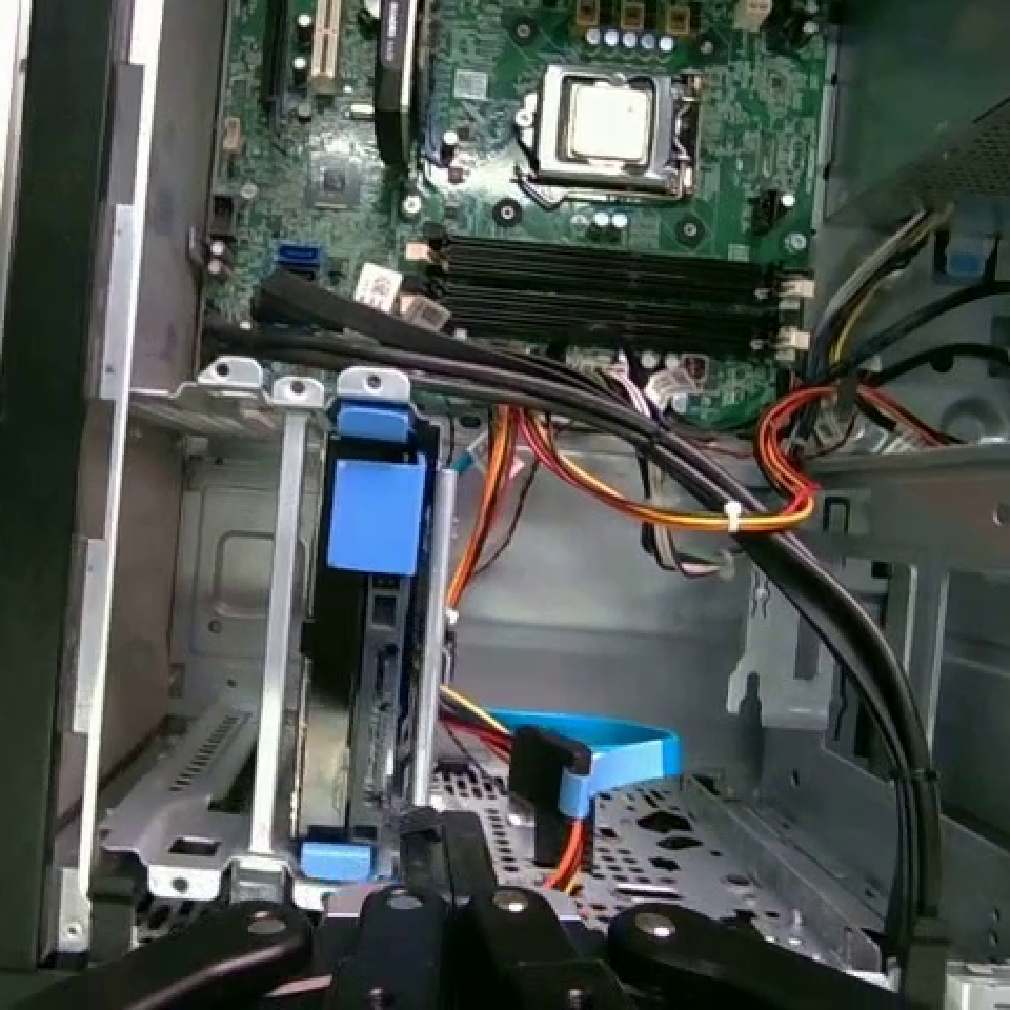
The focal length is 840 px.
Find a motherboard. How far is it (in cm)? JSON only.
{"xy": [575, 173], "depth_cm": 33.3}
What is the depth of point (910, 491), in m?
0.261
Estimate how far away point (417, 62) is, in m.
0.269
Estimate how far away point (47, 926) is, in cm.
18.6
